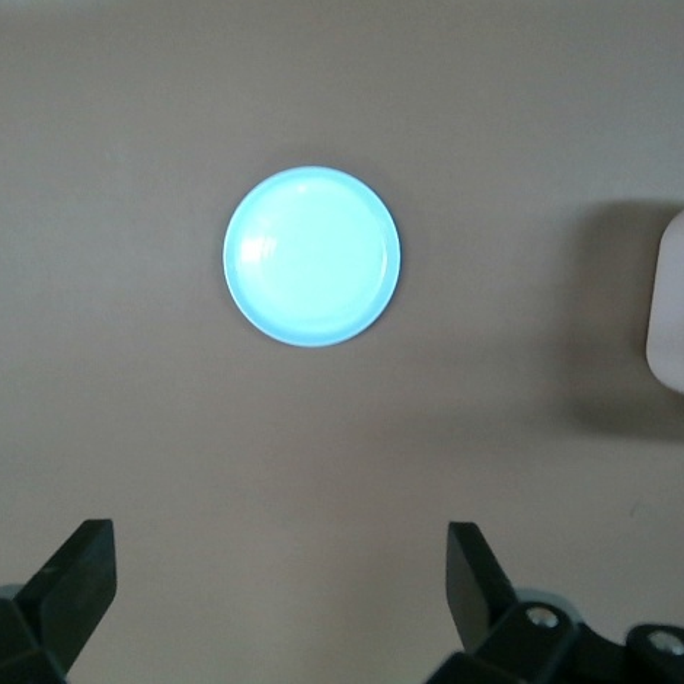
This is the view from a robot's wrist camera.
Is the light blue plate at (313, 258) more than 80 millimetres in width? -> yes
